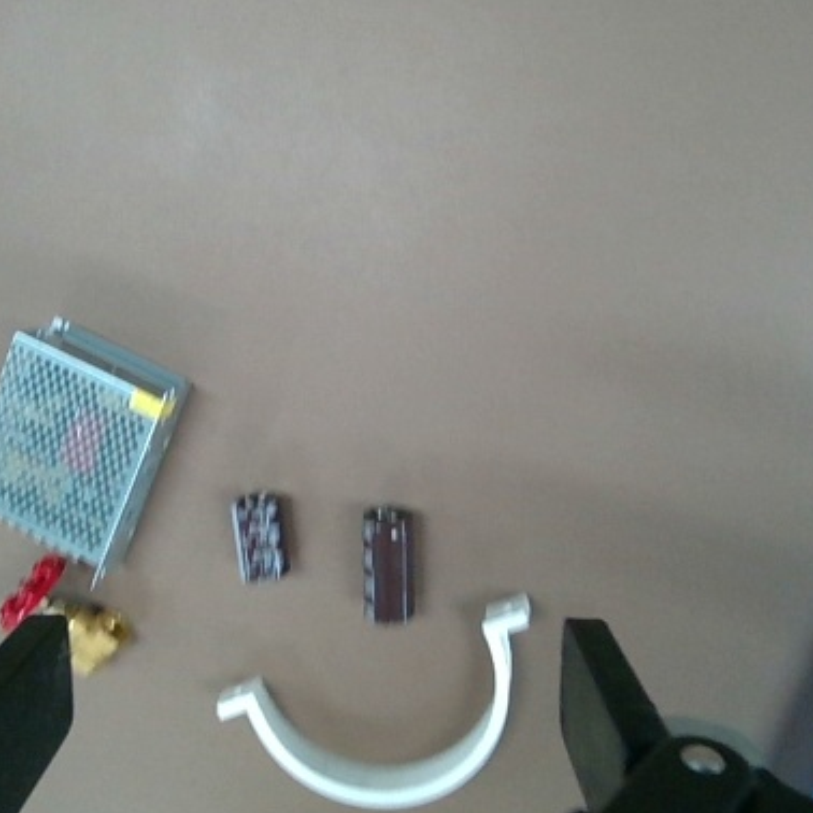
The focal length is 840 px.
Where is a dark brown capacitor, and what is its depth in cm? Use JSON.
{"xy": [388, 528], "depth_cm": 47.1}
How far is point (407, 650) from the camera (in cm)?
50.1
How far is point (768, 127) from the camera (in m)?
0.431
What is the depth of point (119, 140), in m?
0.495
